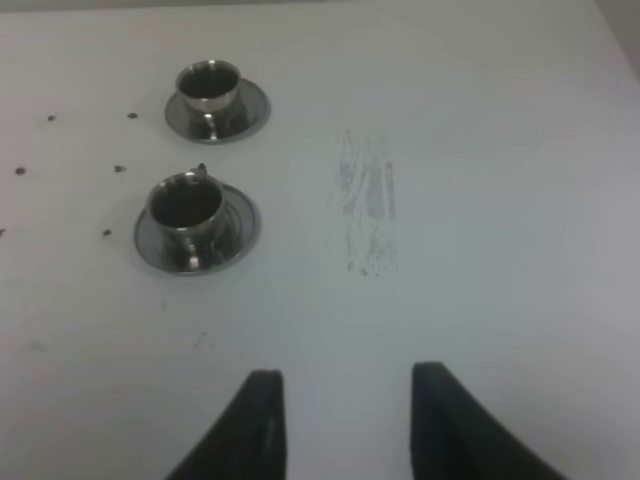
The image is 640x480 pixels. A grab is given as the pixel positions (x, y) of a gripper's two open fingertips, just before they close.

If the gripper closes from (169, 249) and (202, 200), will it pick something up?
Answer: No

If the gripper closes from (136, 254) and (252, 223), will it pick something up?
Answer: Yes

